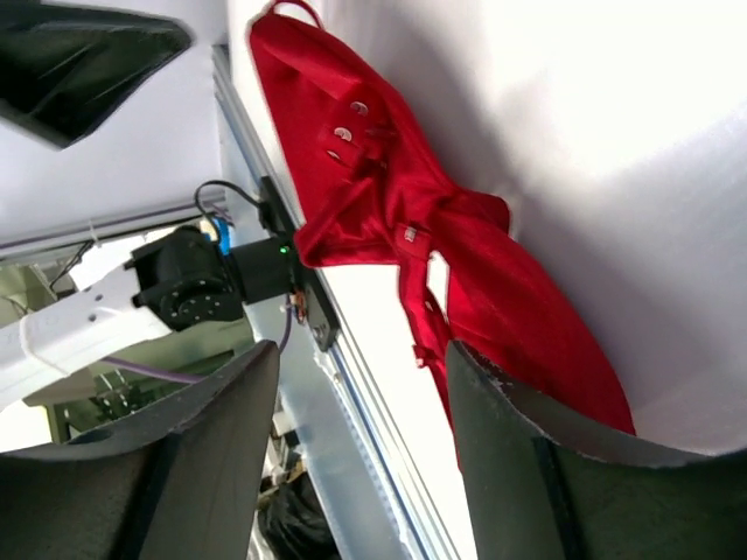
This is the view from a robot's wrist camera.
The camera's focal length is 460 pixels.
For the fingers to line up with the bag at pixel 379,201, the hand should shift 0.7 centimetres to the right.
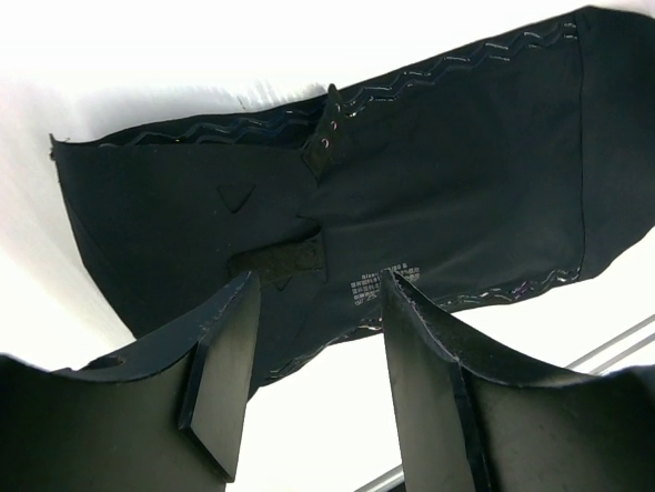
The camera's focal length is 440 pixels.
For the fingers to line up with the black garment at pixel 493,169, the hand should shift 10.1 centimetres to the right.
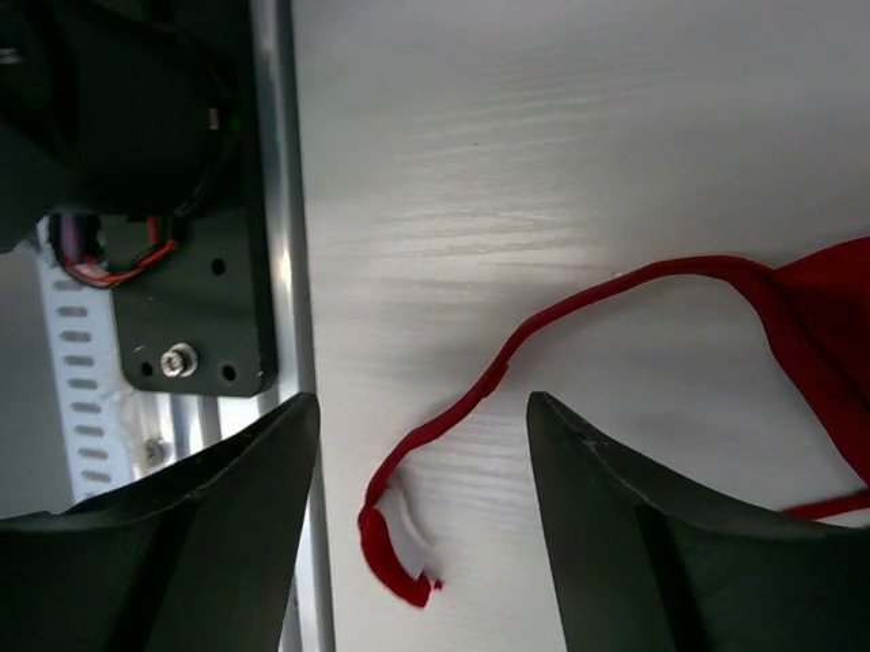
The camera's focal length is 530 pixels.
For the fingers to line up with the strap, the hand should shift 11.0 centimetres to the right.
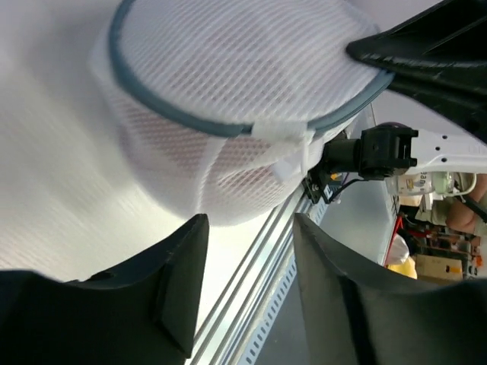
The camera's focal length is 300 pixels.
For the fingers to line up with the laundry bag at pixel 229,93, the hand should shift 1.0 centimetres to the left.
